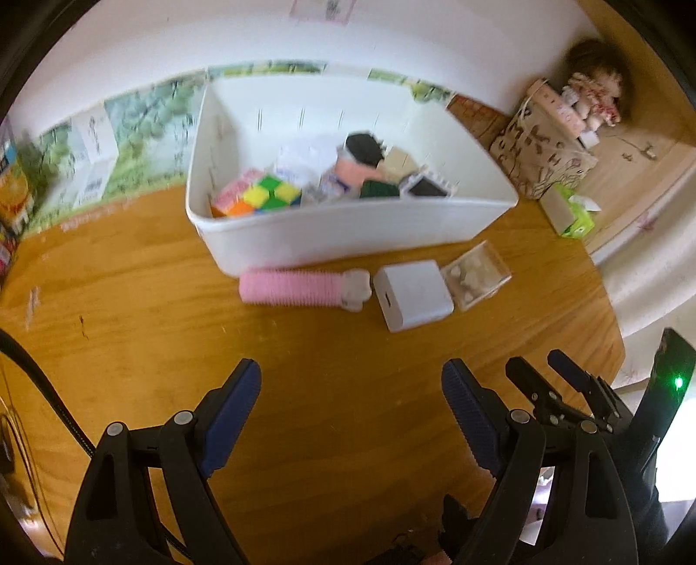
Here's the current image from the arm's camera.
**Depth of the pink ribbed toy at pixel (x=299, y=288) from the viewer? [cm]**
20.4 centimeters from the camera.

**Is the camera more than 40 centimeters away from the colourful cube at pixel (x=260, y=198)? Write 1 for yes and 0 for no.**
0

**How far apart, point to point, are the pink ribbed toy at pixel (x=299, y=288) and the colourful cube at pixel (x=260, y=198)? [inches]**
The distance is about 3.0 inches.

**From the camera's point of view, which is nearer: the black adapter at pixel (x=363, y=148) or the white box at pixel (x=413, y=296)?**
I'd say the white box.

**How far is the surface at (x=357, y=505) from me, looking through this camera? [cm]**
That's 16.0 centimeters.

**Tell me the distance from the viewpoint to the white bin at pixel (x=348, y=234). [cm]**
Approximately 20.3 centimeters.

